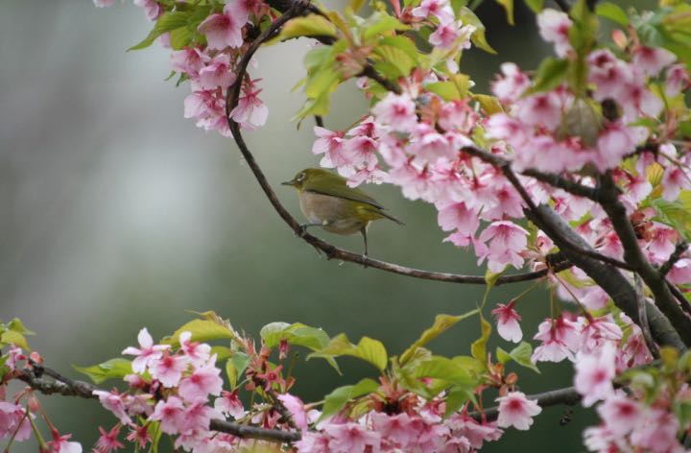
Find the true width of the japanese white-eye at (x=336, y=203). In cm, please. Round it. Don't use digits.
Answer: Five centimetres.
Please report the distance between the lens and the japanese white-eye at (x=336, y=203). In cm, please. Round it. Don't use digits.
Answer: One hundred nineteen centimetres.
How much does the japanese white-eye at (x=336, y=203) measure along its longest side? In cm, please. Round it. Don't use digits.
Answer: Eleven centimetres.
